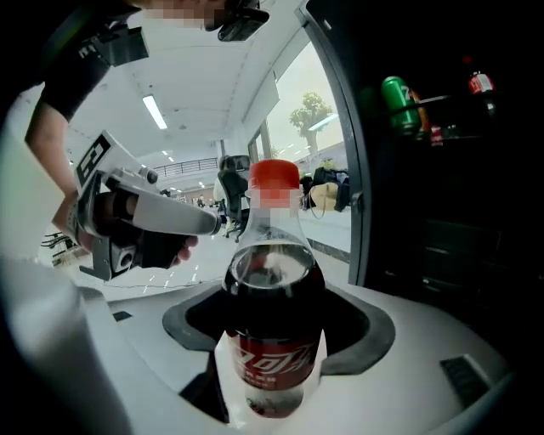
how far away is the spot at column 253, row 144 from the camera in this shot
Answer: 8.5 ft.
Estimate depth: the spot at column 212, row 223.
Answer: 0.4 ft.
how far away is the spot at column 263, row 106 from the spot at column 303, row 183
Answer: 5.2 ft.
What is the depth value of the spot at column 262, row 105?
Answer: 5.6 ft.
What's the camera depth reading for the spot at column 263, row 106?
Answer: 5.5 ft.
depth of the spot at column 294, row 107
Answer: 4.3 ft.
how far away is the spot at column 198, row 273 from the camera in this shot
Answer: 3.2 ft.
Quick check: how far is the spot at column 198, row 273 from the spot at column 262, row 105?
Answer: 8.2 ft.
